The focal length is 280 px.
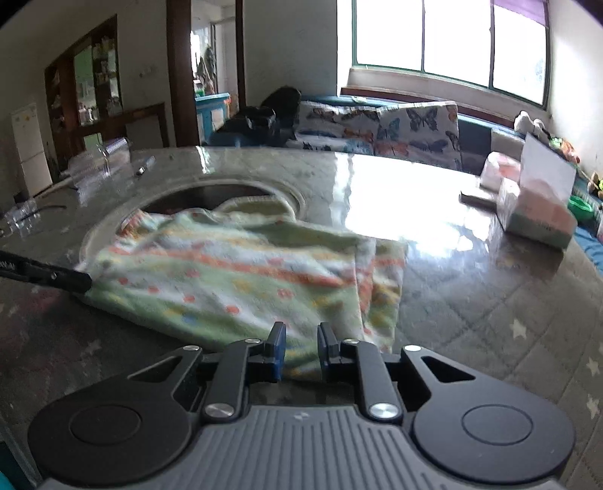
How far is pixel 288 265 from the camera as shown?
23.2cm

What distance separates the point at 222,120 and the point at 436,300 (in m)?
3.949

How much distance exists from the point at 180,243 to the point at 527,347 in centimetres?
33.3

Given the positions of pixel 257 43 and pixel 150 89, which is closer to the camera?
pixel 257 43

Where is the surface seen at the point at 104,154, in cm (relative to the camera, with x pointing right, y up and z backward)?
(-46.6, 25.2, -50.3)

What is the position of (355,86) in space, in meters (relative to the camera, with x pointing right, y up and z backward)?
(0.508, 1.648, -2.222)

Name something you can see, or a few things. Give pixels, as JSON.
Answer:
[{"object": "window", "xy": [445, 41]}]

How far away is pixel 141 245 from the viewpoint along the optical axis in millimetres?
272

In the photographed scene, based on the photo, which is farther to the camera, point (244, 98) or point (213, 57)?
point (213, 57)

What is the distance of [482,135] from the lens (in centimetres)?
151.0

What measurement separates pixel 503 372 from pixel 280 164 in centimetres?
49.9

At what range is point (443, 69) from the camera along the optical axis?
1.963 m

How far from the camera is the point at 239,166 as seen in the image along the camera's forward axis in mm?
523

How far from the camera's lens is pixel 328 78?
1.798m

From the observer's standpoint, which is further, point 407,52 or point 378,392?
point 407,52

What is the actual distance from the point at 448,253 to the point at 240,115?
164.1 centimetres

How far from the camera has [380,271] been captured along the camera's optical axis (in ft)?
0.775

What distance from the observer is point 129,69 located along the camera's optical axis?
2.086 metres
